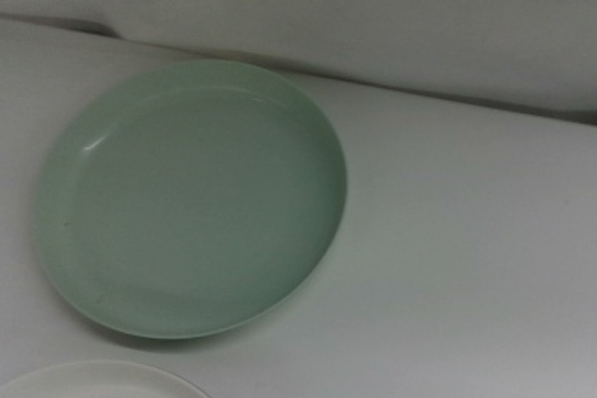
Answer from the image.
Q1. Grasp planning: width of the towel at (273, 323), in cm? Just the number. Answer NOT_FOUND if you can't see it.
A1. NOT_FOUND

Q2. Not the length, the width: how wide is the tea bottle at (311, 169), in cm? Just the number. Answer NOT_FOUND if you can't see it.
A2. NOT_FOUND

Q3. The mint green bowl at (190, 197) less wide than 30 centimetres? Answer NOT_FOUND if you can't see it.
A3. Yes

